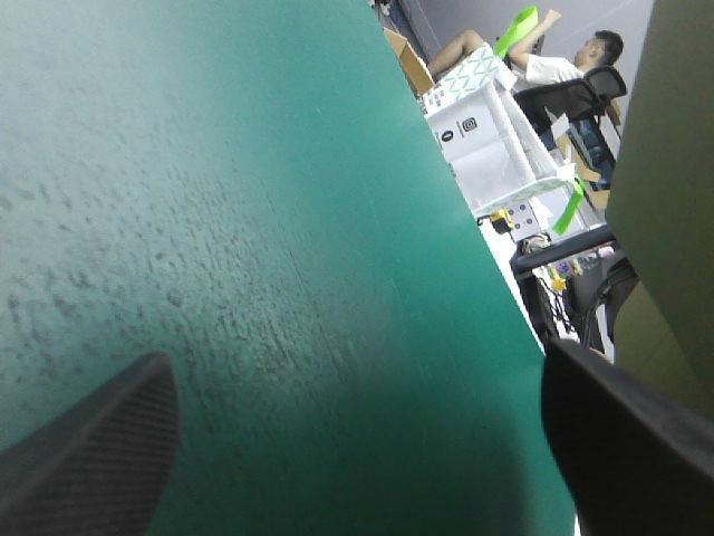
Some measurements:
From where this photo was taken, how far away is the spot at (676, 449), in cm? 7.5 cm
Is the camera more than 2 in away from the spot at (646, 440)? yes
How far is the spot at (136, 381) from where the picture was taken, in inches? 4.0 in
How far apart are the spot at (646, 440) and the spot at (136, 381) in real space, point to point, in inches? 3.3 in
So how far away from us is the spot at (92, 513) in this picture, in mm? 85 mm
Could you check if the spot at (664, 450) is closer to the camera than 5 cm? no
